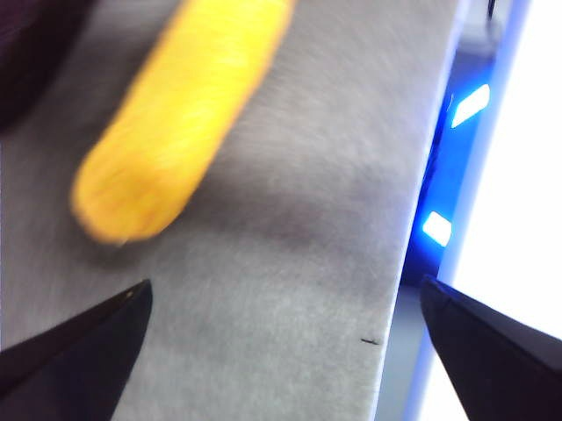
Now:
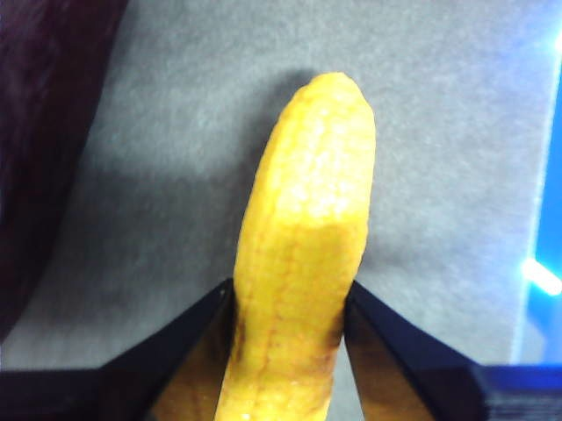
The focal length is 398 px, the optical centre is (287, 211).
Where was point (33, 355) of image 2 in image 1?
[17, 168]
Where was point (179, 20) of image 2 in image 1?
out of view
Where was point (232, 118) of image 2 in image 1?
out of view
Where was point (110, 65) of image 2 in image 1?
out of view
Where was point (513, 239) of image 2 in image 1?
[422, 124]
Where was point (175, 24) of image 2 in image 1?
out of view
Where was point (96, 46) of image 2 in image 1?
out of view
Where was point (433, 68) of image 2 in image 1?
out of view
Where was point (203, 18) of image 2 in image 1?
out of view
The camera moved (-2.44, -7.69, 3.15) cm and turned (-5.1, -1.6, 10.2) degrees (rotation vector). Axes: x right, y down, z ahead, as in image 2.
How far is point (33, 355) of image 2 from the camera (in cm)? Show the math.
Match in image 1: (17, 168)
Lens distortion: small
Corrected for the turn = (17, 168) rotated by (5.1, 1.6, -10.2) degrees = (24, 180)
Shift in y = 180 - 355 = -175 px
Pixels from centre = 180 - 211 = -31 px
Depth = (focal length · move down - pixels from centre · move ahead) / shift = (398 · (-7.69) - (-31) · 3.15) / (-175) = (-3060.62 - (-97.65)) / (-175) = -2962.97 / (-175) = 16.9 cm
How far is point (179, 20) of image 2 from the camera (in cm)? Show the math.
Match in image 1: out of view, so can't triangulate
Depth by eye ≈ 13.9 cm
